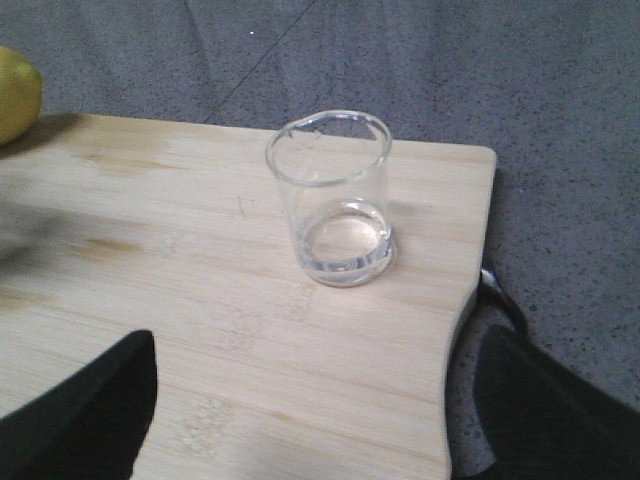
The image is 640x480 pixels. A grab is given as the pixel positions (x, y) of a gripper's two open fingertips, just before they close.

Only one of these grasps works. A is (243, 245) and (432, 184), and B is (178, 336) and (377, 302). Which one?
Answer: A

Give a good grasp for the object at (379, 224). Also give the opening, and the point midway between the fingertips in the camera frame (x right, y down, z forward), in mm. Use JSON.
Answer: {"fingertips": [[253, 209], [418, 187]], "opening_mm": 72, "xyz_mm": [5, -13, 213]}

